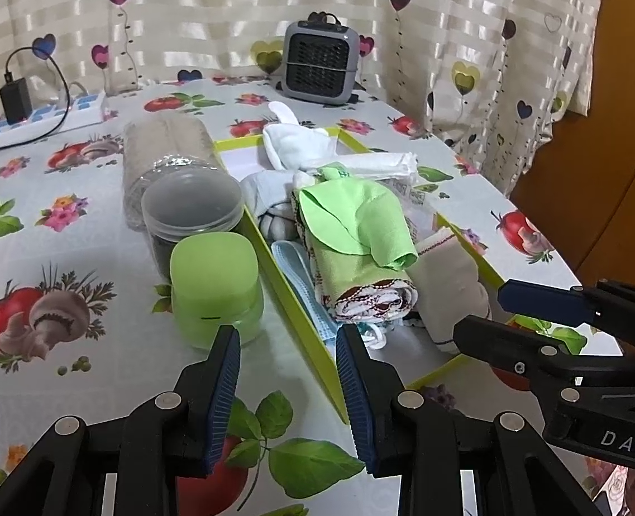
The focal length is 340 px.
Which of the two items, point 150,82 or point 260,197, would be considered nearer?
point 260,197

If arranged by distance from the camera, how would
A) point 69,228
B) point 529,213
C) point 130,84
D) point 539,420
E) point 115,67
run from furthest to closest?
point 529,213 > point 130,84 > point 115,67 > point 69,228 > point 539,420

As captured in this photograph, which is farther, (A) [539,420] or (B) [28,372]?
(A) [539,420]

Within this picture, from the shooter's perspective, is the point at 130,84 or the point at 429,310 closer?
the point at 429,310

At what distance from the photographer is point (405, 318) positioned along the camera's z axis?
0.230 metres

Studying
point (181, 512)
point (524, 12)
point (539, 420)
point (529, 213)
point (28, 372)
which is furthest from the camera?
point (529, 213)

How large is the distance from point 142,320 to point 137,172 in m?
0.113

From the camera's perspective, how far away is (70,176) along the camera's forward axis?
0.305 meters

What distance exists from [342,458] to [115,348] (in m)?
0.155

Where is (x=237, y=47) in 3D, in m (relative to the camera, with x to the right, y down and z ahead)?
(-0.139, -0.382, 0.530)

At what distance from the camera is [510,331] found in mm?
127

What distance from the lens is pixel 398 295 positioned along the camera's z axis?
194 mm

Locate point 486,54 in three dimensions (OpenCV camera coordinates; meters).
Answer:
(0.393, -0.447, 0.607)

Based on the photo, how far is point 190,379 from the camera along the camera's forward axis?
0.088 m

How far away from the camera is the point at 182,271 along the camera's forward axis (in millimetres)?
168

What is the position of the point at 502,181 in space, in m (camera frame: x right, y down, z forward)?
(0.566, -0.225, 0.918)

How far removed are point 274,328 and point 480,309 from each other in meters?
0.133

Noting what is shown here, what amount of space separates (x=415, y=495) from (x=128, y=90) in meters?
0.676

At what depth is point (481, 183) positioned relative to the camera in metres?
0.394

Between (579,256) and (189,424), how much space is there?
1.098 m

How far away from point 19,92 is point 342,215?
0.518 metres

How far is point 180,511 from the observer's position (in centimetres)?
13.2

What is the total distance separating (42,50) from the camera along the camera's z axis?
0.357 m
